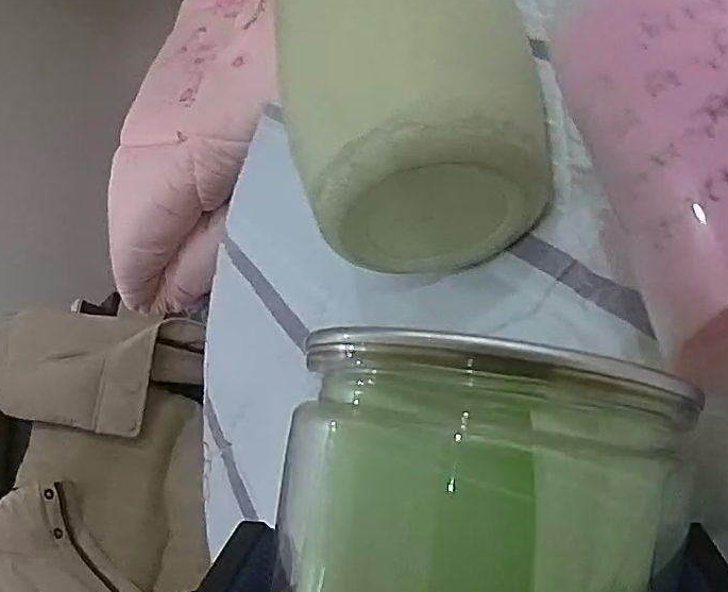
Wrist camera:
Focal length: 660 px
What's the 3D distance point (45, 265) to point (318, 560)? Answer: 262.4 cm
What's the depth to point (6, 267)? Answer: 227.3 cm
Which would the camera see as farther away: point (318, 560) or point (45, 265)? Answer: point (45, 265)
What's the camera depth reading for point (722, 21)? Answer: 8.0 cm
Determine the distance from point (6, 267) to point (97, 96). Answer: 87.8 cm
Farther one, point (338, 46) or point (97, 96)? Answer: point (97, 96)
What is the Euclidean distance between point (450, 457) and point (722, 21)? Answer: 7.4 cm
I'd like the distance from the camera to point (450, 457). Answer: 7.7 cm
